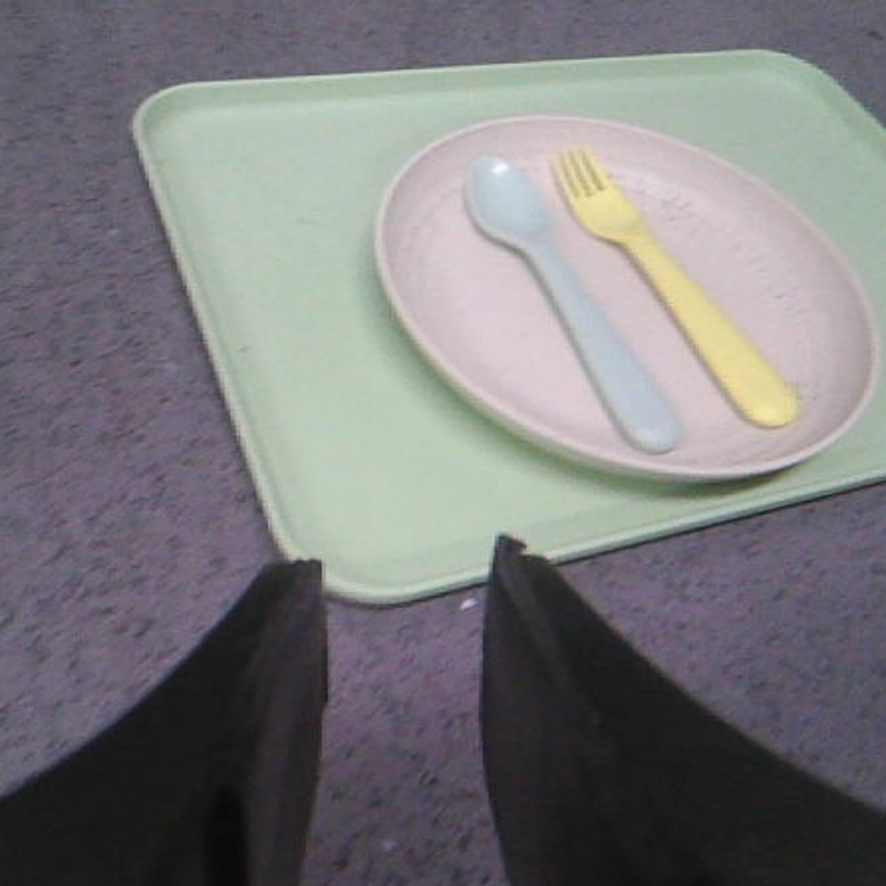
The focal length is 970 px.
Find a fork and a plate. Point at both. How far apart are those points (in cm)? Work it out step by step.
Fork: pixel (767, 400), depth ≈ 36.6 cm
Plate: pixel (467, 298), depth ≈ 38.7 cm
Difference in the image plane ≈ 11.8 cm
Depth difference = 38.7 − 36.6 = 2.1 cm
Straight-line distance = √(difference in the image plane² + depth difference²) = √(11.8² + 2.1²) = 12.0 cm
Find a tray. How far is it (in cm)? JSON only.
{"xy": [388, 479], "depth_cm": 33.1}
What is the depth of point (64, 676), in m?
0.273
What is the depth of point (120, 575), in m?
0.295
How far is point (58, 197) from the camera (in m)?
0.394
